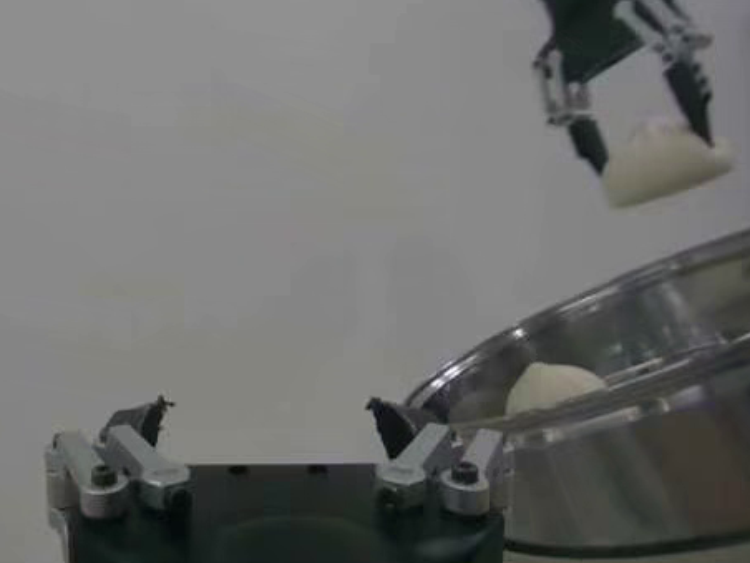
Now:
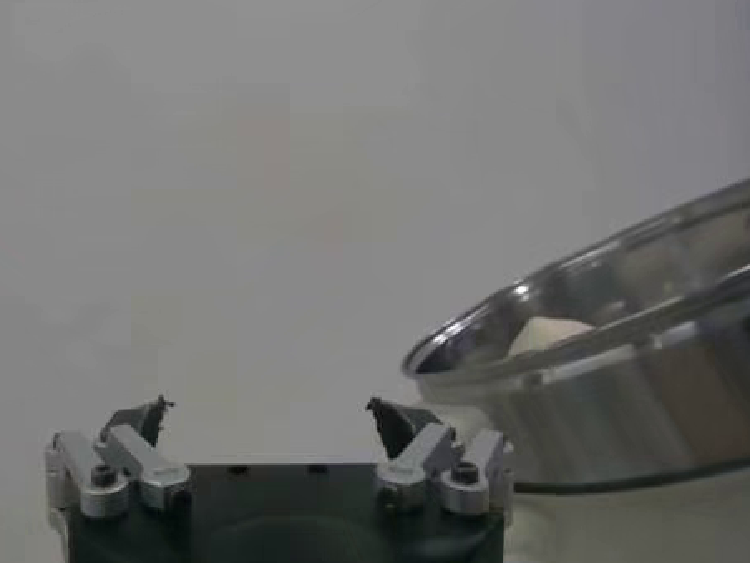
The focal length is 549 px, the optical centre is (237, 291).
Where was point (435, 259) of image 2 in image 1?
[432, 296]
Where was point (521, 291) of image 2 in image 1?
[520, 334]
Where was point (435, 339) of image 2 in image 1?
[433, 383]
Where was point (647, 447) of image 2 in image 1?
[655, 512]
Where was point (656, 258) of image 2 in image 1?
[654, 304]
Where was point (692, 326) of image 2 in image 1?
[700, 390]
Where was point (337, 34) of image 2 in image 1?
[337, 70]
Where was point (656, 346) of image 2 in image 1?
[663, 409]
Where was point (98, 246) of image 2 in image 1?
[94, 277]
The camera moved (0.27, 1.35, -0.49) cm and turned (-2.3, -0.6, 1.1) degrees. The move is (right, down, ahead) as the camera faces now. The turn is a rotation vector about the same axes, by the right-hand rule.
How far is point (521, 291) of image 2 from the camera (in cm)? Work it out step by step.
In image 1: (520, 334)
Lens distortion: small
Corrected for the turn = (520, 334) rotated by (2.3, 0.6, -1.1) degrees = (527, 307)
Shift in y = 307 - 291 = 16 px
Pixels from centre = 307 - 291 = 16 px
Depth = (focal length × move down - pixels from centre × move ahead) / shift = (549 × 1.35 - 16 × (-0.49)) / 16 = (741.15 - (-7.84)) / 16 = 748.99 / 16 = 46.8 cm
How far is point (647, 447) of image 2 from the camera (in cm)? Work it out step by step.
In image 1: (655, 512)
Lens distortion: small
Corrected for the turn = (655, 512) rotated by (2.3, 0.6, -1.1) degrees = (662, 480)
Shift in y = 480 - 447 = 33 px
Pixels from centre = 480 - 291 = 189 px
Depth = (focal length × move down - pixels from centre × move ahead) / shift = (549 × 1.35 - 189 × (-0.49)) / 33 = (741.15 - (-92.61)) / 33 = 833.76 / 33 = 25.3 cm
